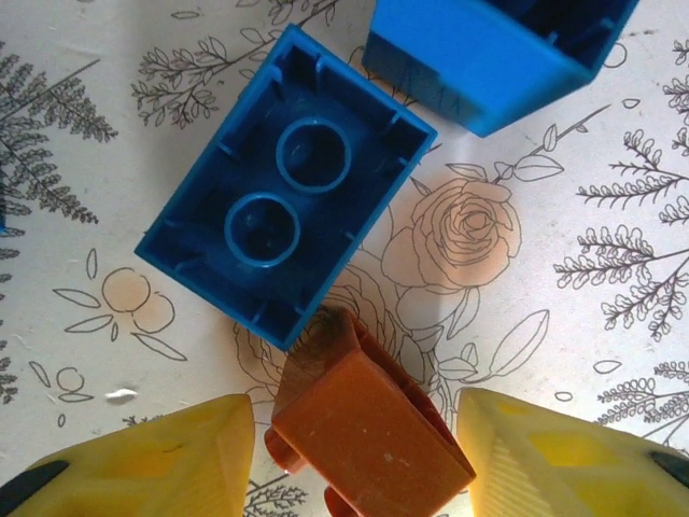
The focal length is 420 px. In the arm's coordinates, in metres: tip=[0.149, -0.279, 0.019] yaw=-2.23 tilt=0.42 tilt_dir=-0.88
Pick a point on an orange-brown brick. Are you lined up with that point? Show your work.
Orange-brown brick: pixel (371, 420)
Where the gripper would land: (356, 412)
Gap right in the image ≈ 0.000 m
Gap up in the image ≈ 0.009 m
Image right, in the arm's axes = (cos(yaw), sin(yaw)) = (cos(-2.23), sin(-2.23)) = (-0.612, -0.790)
Image up, in the arm's axes = (-sin(yaw), cos(yaw)) = (0.790, -0.612)
Move = gap right · image right + gap up · image up = 0.000 · (-0.612, -0.790) + 0.009 · (0.790, -0.612) = (0.007, -0.006) m
Goal = tip + move = (0.149, -0.279) + (0.007, -0.006) = (0.156, -0.285) m
Length of the move = √(0.007² + (-0.006)²) = 0.009 m
Lined up (within 0.02 m)? 0.009 < 0.02, so yes
